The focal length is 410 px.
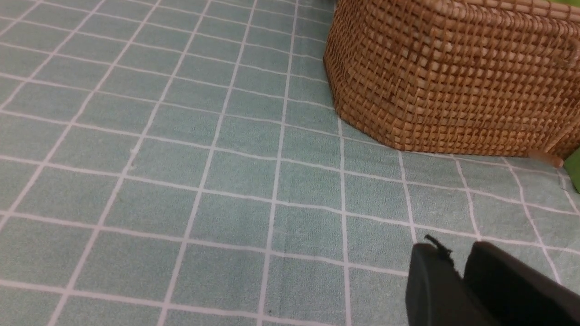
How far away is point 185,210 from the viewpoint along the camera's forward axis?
0.252 m

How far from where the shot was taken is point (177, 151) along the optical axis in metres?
0.287

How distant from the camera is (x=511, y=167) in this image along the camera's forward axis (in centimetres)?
34.7

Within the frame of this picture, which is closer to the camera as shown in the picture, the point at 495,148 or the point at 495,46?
the point at 495,46

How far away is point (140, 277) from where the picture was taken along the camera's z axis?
0.217m

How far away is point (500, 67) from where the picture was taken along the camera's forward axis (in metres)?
0.290

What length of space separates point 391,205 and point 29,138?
0.803 feet

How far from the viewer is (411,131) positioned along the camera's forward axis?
32.2cm

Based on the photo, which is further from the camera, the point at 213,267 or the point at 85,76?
the point at 85,76

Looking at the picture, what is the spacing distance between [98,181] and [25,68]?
0.134 meters

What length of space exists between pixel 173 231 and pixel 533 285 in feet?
0.637

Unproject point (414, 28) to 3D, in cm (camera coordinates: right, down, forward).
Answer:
(8.3, -9.0, 27.8)

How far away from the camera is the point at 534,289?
0.285 feet

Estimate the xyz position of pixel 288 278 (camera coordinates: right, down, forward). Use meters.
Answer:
(-0.001, 0.065, 0.233)

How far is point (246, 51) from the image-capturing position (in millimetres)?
398

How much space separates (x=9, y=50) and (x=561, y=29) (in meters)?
0.405

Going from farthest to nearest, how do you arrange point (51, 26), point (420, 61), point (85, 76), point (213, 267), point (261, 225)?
point (51, 26), point (85, 76), point (420, 61), point (261, 225), point (213, 267)

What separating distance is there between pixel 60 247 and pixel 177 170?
0.270 feet

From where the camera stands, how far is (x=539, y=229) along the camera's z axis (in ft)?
0.987

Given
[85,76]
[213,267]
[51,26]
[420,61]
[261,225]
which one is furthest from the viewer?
[51,26]

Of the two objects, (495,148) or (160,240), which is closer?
(160,240)

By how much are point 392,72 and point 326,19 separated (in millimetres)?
208

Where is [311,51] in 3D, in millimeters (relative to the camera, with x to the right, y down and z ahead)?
(22, -114, 423)
